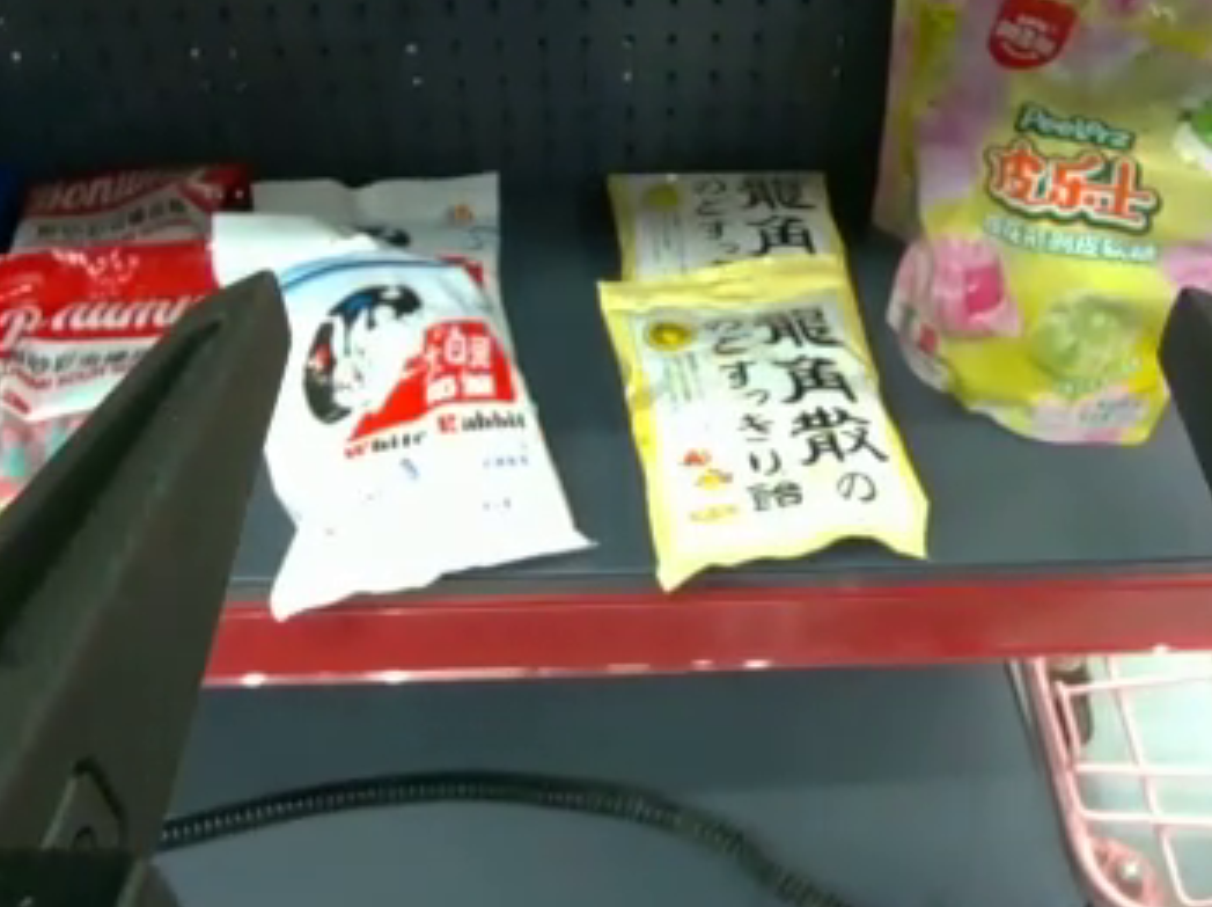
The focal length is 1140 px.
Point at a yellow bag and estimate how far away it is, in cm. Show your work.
Pixel: (776, 467)
Endpoints: (638, 446), (879, 396)
Apparent size = √((879 - 638)² + (446 - 396)²) = 246 px
Real size ≈ 12.1 cm
Depth = focal length × real size / apparent size = 1140 × 12.1 / 246 = 56.1 cm
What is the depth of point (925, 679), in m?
0.888
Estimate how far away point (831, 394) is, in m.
0.552
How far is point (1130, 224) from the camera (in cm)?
49.7
